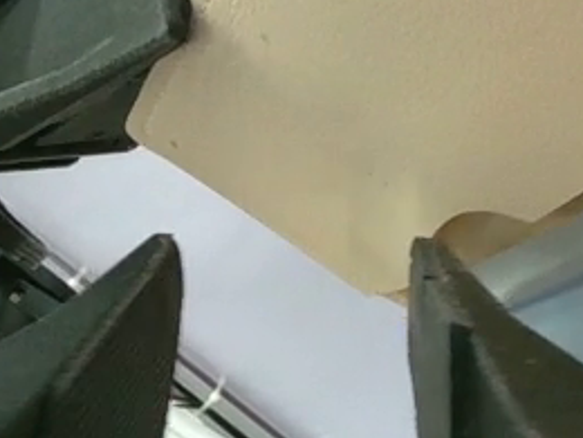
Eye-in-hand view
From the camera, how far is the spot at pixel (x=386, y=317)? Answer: 78.9 centimetres
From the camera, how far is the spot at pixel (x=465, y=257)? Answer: 14.3 centimetres
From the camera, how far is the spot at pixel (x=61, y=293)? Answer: 57.8 centimetres
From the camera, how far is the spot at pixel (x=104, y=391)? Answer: 10.6 centimetres
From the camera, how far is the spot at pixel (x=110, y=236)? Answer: 82.7 centimetres
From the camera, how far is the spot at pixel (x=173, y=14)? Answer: 14.1 centimetres
